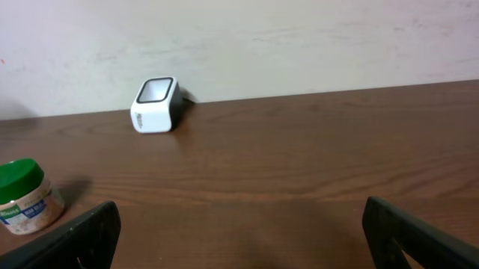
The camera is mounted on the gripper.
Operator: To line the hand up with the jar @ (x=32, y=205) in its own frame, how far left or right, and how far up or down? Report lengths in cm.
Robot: 26.0 cm left, then 13.8 cm down.
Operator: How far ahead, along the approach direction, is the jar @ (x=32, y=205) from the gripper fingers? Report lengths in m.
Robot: 0.166 m.
